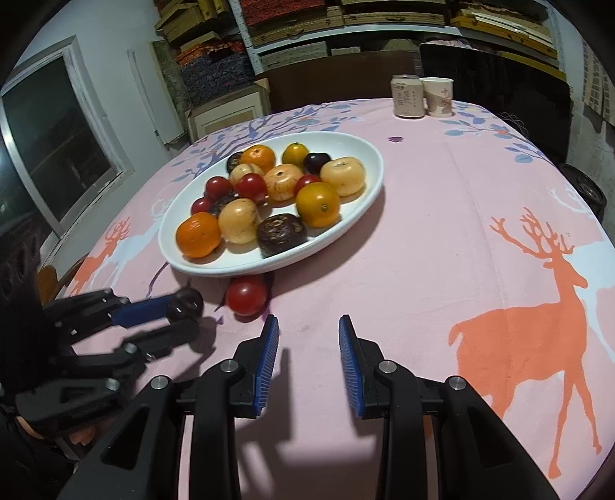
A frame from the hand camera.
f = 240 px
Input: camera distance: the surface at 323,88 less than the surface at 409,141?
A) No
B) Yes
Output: A)
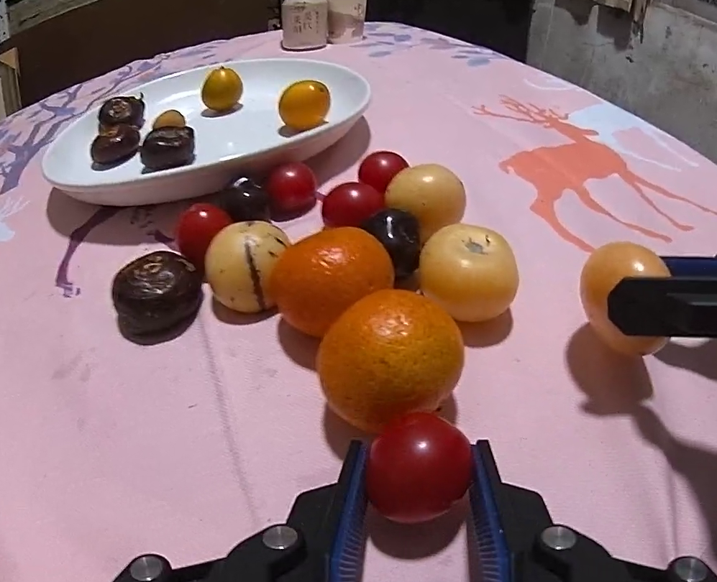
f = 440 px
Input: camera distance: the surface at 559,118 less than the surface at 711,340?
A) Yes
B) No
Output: B)
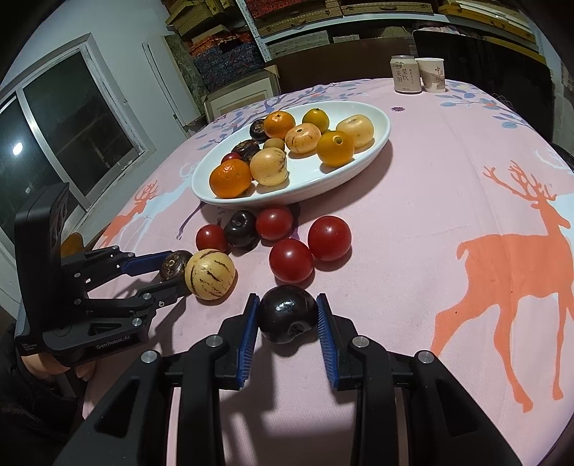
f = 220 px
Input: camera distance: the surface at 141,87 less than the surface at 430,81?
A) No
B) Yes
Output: A)
